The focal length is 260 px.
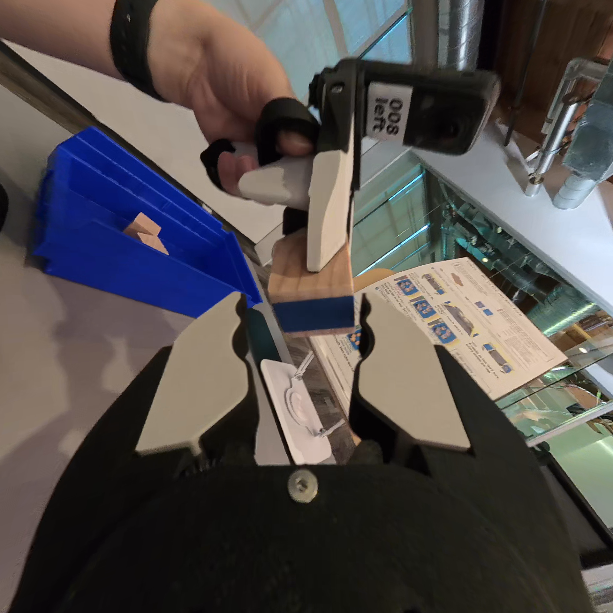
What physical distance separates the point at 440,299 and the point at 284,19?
2873 mm

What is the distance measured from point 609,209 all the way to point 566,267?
59.4cm

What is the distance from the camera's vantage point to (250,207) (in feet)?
10.850

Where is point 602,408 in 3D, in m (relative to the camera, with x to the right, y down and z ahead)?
(3.178, 1.096, 2.763)

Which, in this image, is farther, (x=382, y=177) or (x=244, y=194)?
(x=382, y=177)

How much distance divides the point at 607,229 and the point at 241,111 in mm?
3282

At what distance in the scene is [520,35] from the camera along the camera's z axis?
236.5cm

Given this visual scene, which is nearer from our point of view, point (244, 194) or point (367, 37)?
point (244, 194)

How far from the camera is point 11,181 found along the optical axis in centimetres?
32.1

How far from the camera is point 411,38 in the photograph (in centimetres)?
257.8

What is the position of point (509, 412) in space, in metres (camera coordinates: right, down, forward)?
(3.506, 1.826, 4.451)

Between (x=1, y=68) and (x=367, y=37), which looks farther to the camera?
(x=367, y=37)

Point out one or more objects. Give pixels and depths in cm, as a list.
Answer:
- printed sheet (448, 325): 48.7 cm
- blue bin (132, 272): 32.3 cm

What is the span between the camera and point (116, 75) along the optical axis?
0.618 feet

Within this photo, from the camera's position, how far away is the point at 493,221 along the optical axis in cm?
264.9

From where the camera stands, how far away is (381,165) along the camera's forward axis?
10.558 feet

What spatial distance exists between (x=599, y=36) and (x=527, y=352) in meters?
3.143

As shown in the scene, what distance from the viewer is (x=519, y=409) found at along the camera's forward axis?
4.317 metres
